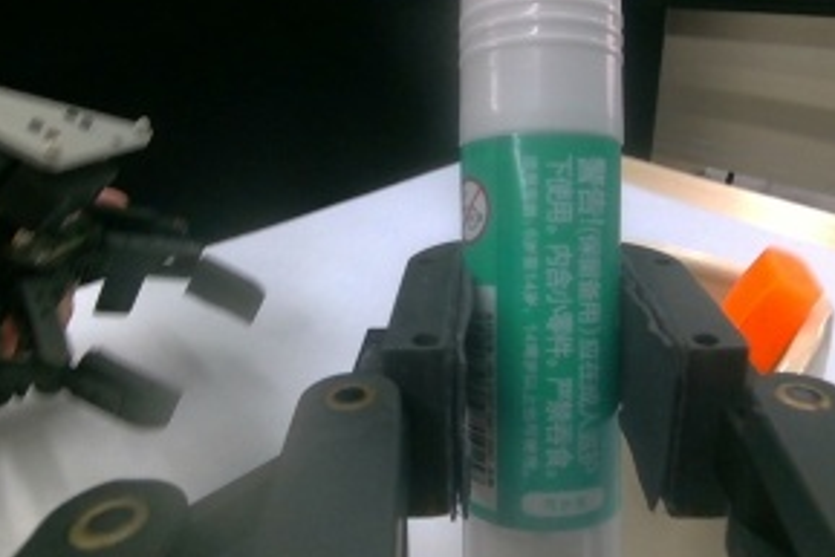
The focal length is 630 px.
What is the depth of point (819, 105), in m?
1.38
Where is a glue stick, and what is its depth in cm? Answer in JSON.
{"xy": [538, 1], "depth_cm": 8.6}
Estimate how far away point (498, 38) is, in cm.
8.8
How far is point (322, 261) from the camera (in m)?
0.47
